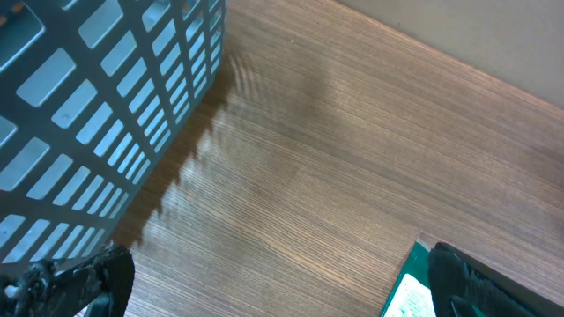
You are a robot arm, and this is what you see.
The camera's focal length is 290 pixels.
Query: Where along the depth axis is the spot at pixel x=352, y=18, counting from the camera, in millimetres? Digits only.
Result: 447
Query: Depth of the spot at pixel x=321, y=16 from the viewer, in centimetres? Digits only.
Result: 44.1
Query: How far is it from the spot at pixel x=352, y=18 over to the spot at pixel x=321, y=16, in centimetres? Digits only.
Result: 5.1
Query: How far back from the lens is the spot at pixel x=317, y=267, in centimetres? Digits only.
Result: 31.1
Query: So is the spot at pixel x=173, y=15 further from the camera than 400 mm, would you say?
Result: no
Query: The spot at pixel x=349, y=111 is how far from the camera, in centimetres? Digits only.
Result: 38.6
